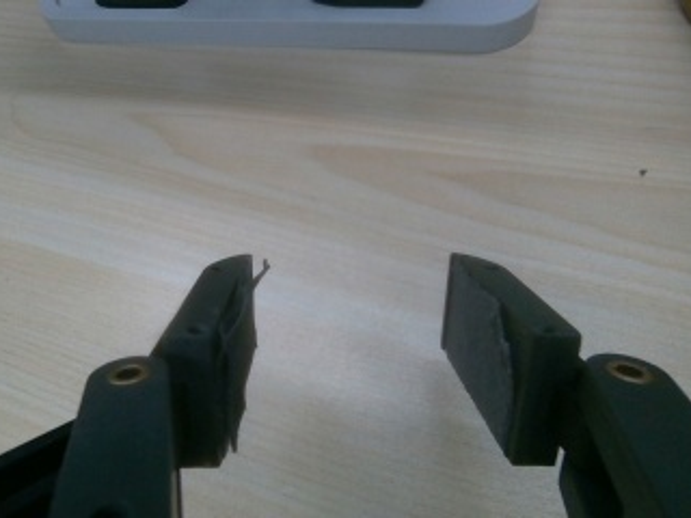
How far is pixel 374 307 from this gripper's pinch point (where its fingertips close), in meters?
0.033

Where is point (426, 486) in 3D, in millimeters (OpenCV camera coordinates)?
(20, 57, 119)

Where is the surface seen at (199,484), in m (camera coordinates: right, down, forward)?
(-0.040, 0.061, 0.124)

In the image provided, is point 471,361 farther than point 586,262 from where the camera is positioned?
No

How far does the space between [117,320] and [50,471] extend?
0.098 metres

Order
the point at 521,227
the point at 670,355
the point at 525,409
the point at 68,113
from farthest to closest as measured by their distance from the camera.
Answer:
the point at 68,113
the point at 521,227
the point at 670,355
the point at 525,409

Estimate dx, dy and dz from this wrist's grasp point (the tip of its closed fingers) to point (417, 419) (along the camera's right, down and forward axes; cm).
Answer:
(1.9, 3.6, 1.4)

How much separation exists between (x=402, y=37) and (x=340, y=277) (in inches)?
4.18

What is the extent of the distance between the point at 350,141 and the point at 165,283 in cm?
8.4

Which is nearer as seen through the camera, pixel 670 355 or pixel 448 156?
pixel 670 355

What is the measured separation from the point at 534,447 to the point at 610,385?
17 millimetres

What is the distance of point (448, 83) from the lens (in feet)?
0.599

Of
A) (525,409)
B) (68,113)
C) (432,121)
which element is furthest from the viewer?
(68,113)

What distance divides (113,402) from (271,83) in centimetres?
16.5

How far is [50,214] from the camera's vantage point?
17.4 centimetres

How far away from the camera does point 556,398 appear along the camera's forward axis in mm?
74

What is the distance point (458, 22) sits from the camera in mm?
182

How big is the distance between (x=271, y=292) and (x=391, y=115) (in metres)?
0.082

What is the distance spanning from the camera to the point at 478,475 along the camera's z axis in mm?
119

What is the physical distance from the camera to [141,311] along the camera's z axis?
0.151 metres

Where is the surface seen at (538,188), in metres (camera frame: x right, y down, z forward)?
(0.062, -0.023, 0.156)

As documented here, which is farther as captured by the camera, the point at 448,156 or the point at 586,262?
the point at 448,156

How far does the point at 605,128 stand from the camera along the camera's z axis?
16.4cm

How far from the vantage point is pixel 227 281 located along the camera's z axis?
0.086m

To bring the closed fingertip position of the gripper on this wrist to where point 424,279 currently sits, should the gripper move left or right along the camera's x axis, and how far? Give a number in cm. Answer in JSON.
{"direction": "right", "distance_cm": 2.4}

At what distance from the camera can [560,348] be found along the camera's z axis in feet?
0.234

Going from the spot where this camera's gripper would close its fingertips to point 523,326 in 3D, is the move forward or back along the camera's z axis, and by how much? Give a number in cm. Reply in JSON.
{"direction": "back", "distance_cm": 3.8}
